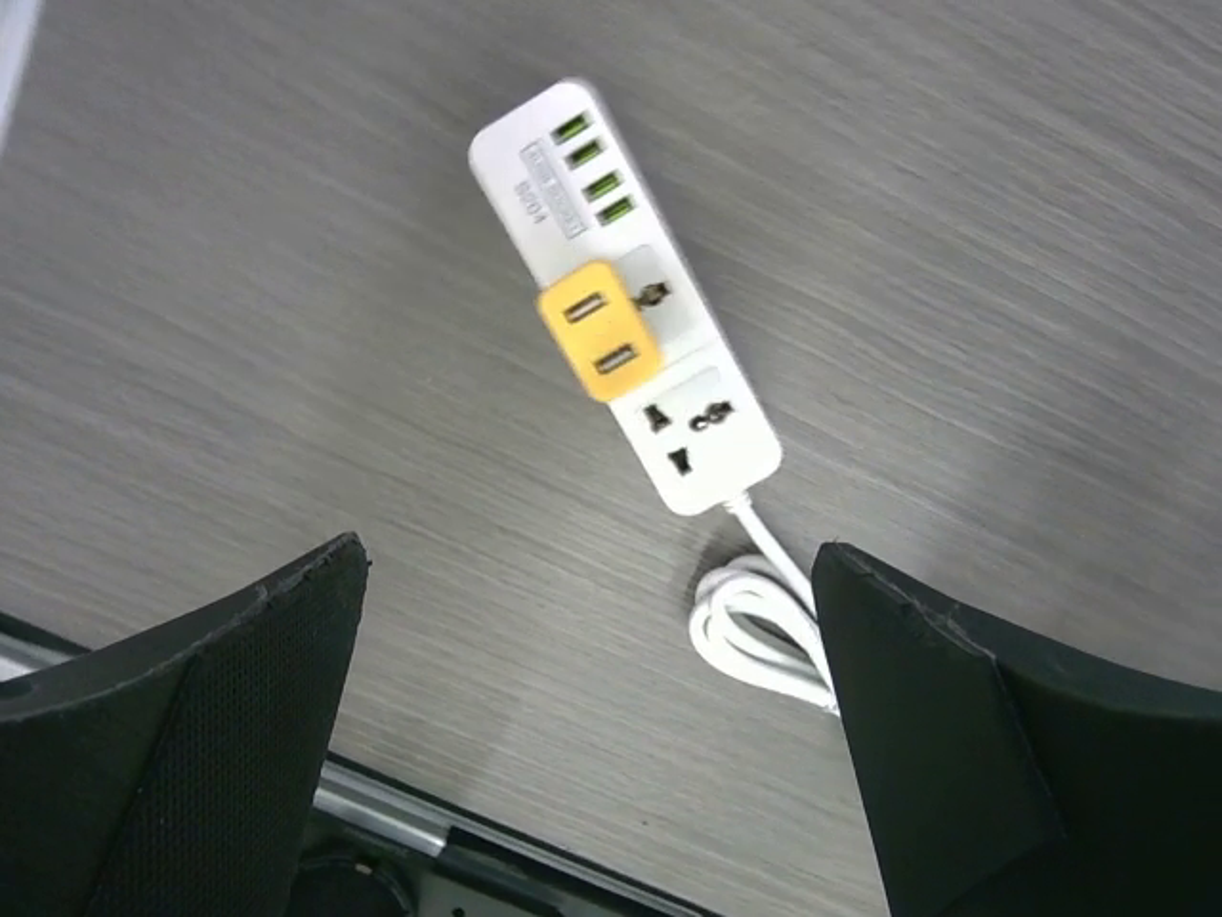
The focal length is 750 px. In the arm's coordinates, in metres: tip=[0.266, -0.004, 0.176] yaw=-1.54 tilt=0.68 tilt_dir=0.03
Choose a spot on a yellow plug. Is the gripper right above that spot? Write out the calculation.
Yellow plug: at (592, 316)
Where the gripper would land: (597, 430)
Offset right in the image ≈ -0.002 m
Offset up in the image ≈ 0.046 m
Image right, in the arm's axes = (cos(yaw), sin(yaw)) = (cos(-1.54), sin(-1.54)) = (0.031, -1.000)
Image up, in the arm's axes = (-sin(yaw), cos(yaw)) = (1.000, 0.031)
Move = offset right · image right + offset up · image up = -0.002 · (0.031, -1.000) + 0.046 · (1.000, 0.031) = (0.046, 0.003) m
Goal = tip + move = (0.266, -0.004) + (0.046, 0.003) = (0.312, -0.001) m
Distance to move = √(0.046² + 0.003²) = 0.046 m
Lined up (within 0.02 m)? 0.046 ≥ 0.02, so no
